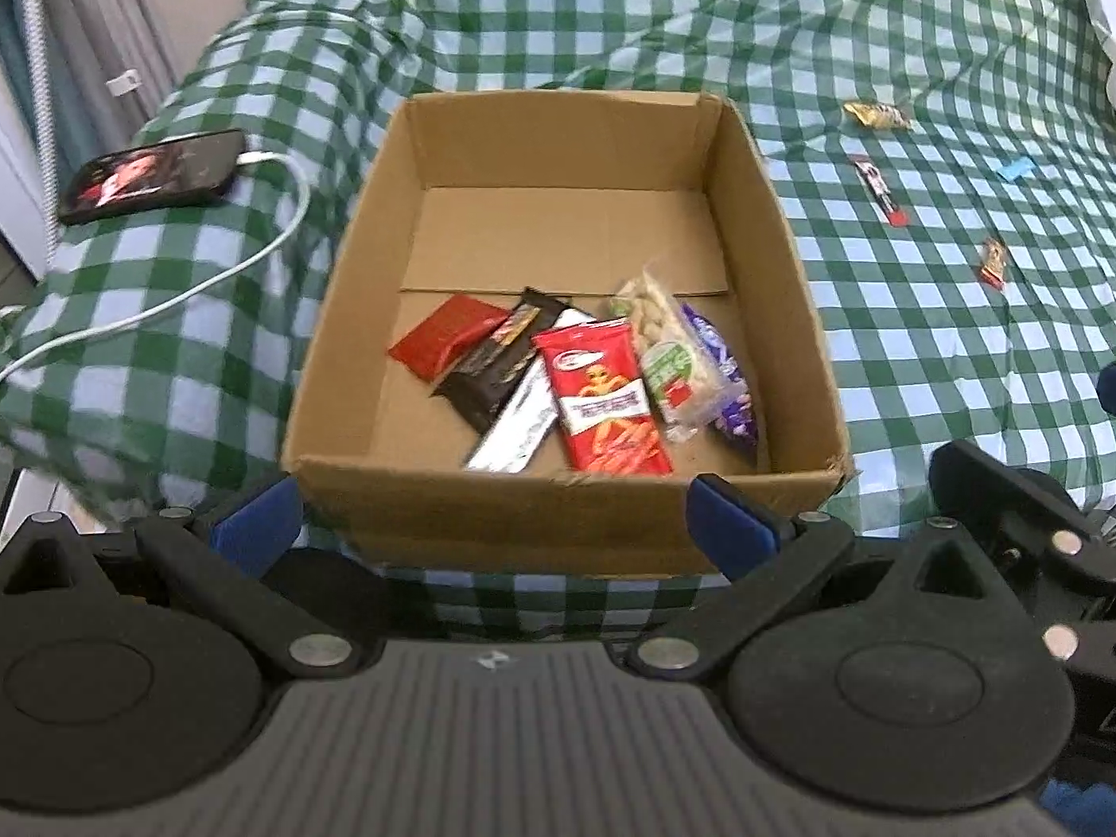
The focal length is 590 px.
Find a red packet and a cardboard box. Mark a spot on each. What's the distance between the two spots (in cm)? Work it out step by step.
Red packet: at (592, 364), depth ~ 38.3 cm
Cardboard box: at (561, 192), depth ~ 52.7 cm
Difference across the image ~ 15.0 cm
Depth difference = 52.7 - 38.3 = 14.4 cm
Distance = sqrt(difference across the image**2 + depth difference**2) = sqrt(15.0**2 + 14.4**2) = 20.8 cm
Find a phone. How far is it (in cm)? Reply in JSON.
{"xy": [185, 170], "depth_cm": 37.2}
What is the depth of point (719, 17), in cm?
59.7
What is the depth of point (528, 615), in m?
0.37
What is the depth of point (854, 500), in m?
0.34
